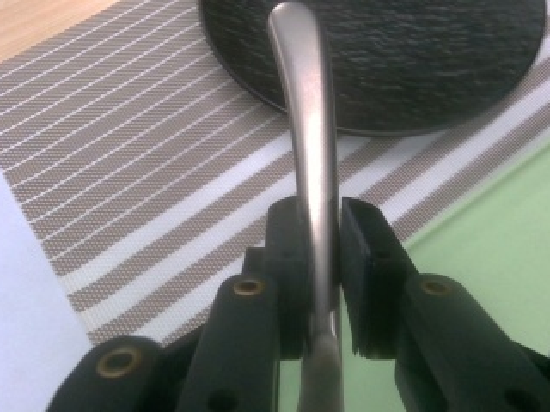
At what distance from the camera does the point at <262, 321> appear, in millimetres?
62 millimetres
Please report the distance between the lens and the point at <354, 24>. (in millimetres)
228 millimetres
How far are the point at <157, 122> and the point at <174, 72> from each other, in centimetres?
3.6 centimetres
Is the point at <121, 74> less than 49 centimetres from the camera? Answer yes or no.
yes
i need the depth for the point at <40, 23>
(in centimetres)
27.7 centimetres
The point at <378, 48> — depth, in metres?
0.223 metres
